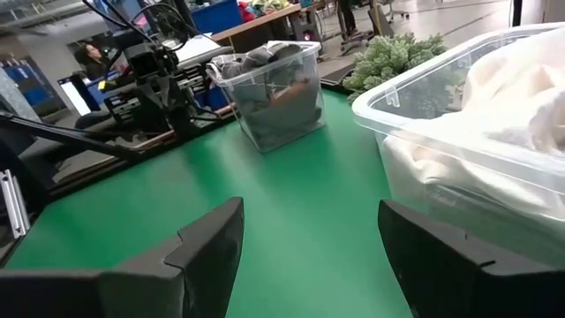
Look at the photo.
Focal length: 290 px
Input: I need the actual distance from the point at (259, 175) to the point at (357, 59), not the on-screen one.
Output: Around 23.1 cm
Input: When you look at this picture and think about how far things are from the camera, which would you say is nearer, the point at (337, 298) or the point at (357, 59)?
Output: The point at (337, 298)
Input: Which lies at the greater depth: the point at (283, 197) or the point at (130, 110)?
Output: The point at (130, 110)
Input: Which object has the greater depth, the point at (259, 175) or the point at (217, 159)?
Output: The point at (217, 159)
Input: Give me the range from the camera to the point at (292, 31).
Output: Around 266.6 cm
